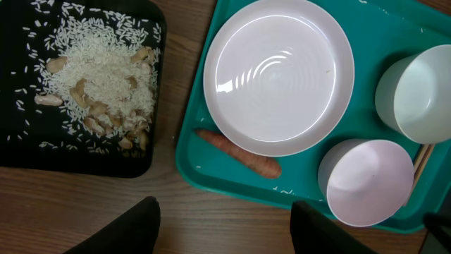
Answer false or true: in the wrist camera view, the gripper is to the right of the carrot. False.
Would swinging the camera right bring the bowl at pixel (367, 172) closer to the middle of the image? Yes.
